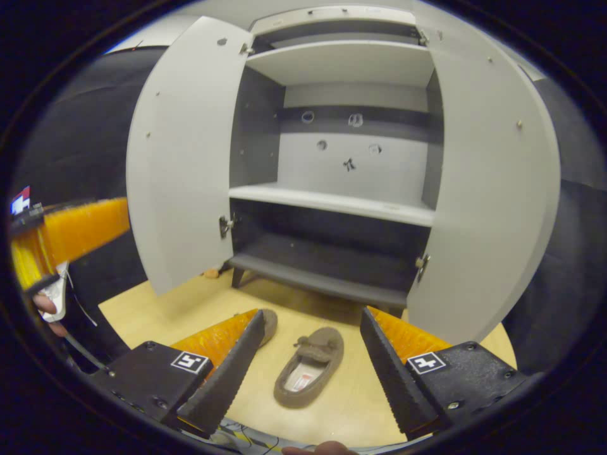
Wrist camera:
- Distance from camera: which is greater, the slipper at <308, 366> or the dark low shelf at <315, 277>?
- The dark low shelf.
- From where this photo was taken, how far away is point <190, 311>?
- 17.8 inches.
- Which is farther from the spot the photo was taken from, point <263, 300> or point <406, 299>?
- Point <263, 300>.
- Report the depth difference of point <269, 283> with respect to point <199, 244>.
- 7.8 inches.
- At what distance from the camera does point <324, 84> appear?
- 20.6 inches.
- Estimate the distance from the camera to point <343, 97>.
- 20.5 inches.
